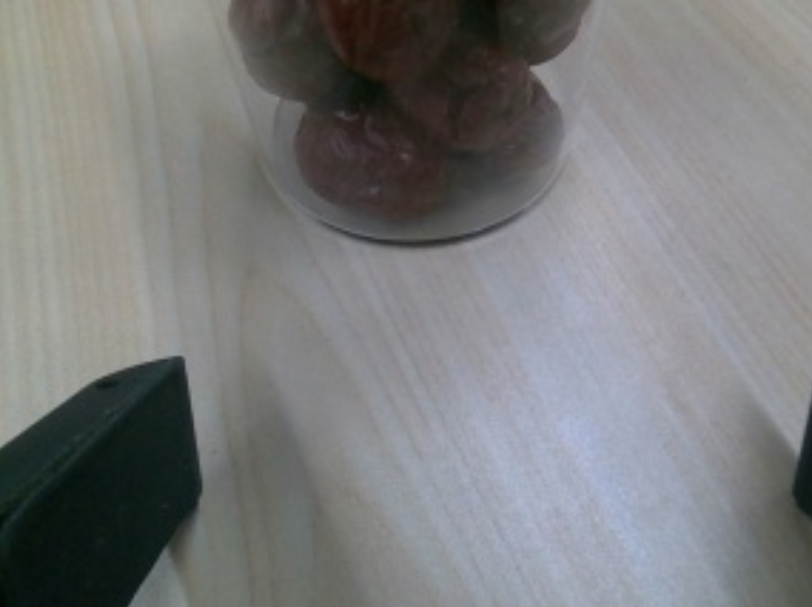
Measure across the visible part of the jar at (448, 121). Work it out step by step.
True span ~ 6.6 cm
Endpoints: (252, 121), (574, 121)
Span in the image = 574 - 252 = 322 px
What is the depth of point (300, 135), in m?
0.11
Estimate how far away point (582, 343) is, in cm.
10.8
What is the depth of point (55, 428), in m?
0.07
